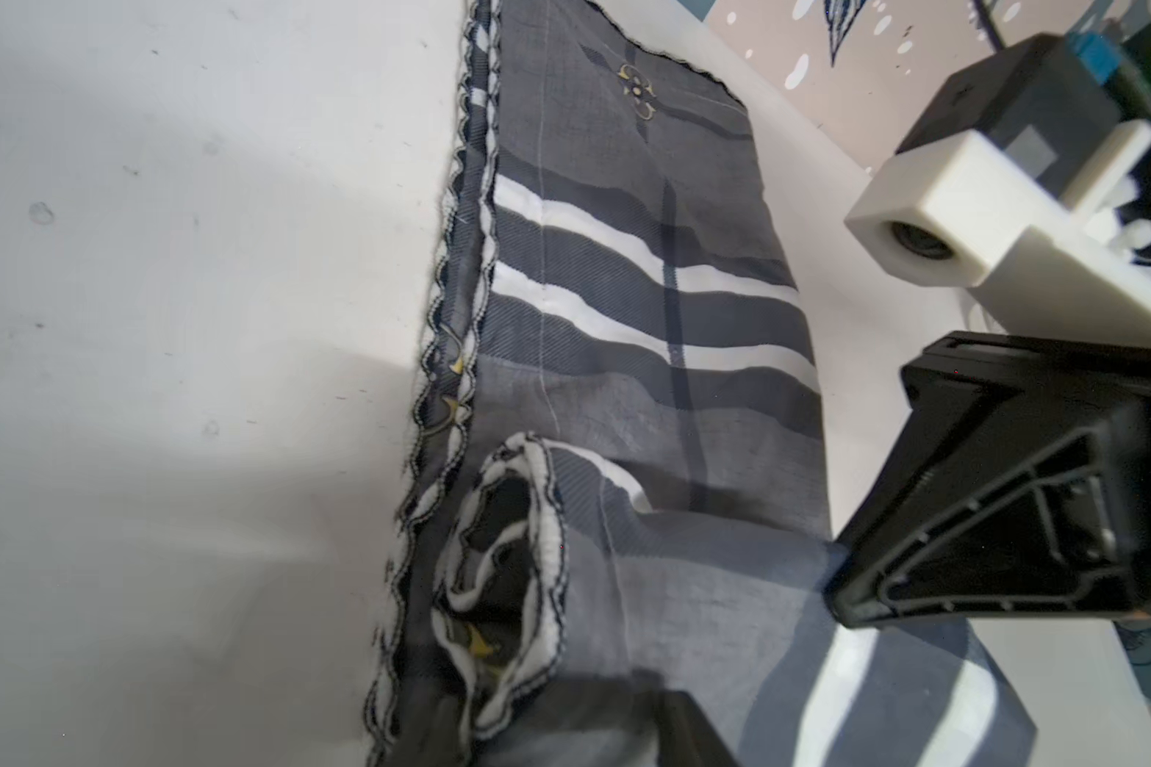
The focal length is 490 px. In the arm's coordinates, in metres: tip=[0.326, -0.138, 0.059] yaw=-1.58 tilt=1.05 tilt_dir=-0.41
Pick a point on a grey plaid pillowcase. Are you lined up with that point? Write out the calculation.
Grey plaid pillowcase: at (628, 305)
Spot straight below the gripper: (563, 711)
Offset right in the picture ≈ 0.051 m
Offset up in the picture ≈ 0.135 m
Picture right, in the arm's axes = (cos(yaw), sin(yaw)) = (cos(-1.58), sin(-1.58)) = (-0.009, -1.000)
Picture up, in the arm's axes = (-sin(yaw), cos(yaw)) = (1.000, -0.009)
Move = offset right × picture right + offset up × picture up = 0.051 × (-0.009, -1.000) + 0.135 × (1.000, -0.009) = (0.135, -0.052) m
Target = tip + move = (0.326, -0.138) + (0.135, -0.052) = (0.461, -0.190) m
Distance to move = √(0.135² + (-0.052)²) = 0.145 m
Lined up (within 0.02 m)? 0.145 ≥ 0.02, so no
